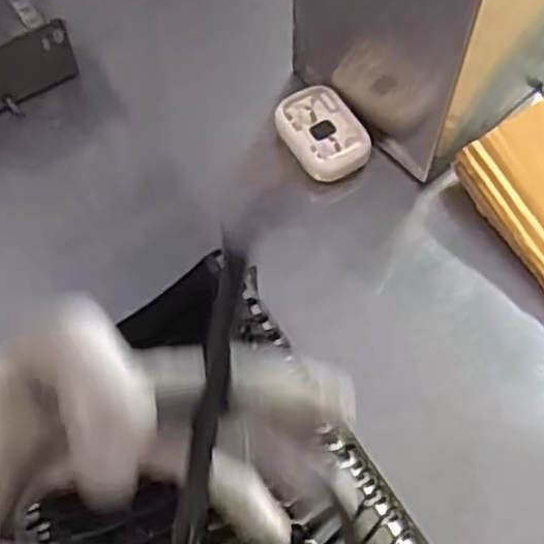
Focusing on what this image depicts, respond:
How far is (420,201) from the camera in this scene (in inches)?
23.91

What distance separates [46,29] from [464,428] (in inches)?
16.47

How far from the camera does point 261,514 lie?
225 mm

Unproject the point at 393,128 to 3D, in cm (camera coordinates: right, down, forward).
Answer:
(10.0, -11.5, 63.5)

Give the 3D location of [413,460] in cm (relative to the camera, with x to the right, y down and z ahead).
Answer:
(9.8, 13.0, 51.6)

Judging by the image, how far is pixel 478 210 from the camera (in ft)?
1.913

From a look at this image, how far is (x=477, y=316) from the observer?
1.840 feet

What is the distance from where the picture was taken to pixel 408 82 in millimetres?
606

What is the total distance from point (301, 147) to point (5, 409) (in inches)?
17.36

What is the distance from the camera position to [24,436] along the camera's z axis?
0.596 ft

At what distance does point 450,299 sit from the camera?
0.564m

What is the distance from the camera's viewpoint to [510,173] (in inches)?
22.20

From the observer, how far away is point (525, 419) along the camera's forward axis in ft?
1.704

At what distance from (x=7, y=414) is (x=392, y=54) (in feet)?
1.578

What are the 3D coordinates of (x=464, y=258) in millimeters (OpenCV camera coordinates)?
(147, -10, 580)
